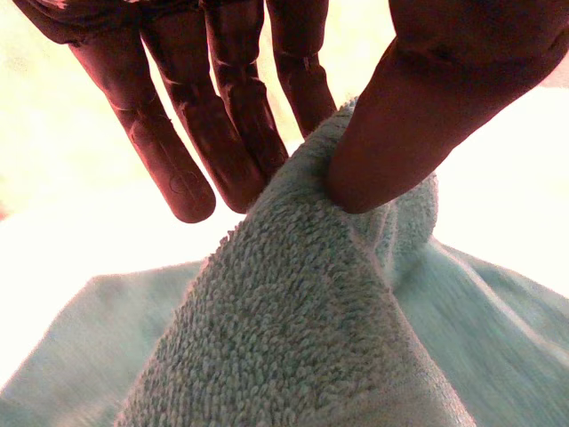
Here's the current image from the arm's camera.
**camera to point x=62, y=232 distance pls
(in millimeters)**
About 567 mm.

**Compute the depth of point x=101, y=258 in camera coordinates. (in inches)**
About 17.9 in.

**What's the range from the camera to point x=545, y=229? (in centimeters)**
About 34.9 cm.

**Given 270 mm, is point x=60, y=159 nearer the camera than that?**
No.

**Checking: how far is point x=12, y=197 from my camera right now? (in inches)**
About 27.2 in.

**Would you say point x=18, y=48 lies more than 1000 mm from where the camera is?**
No.

